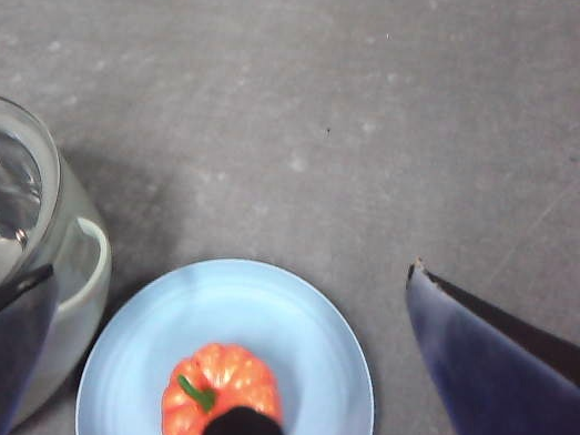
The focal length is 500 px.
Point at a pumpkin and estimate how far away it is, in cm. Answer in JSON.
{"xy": [222, 390], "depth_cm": 30.9}
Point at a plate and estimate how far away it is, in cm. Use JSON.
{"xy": [315, 340], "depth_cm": 37.6}
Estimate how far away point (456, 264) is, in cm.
41.1
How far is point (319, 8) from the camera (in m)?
0.650
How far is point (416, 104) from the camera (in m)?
0.527
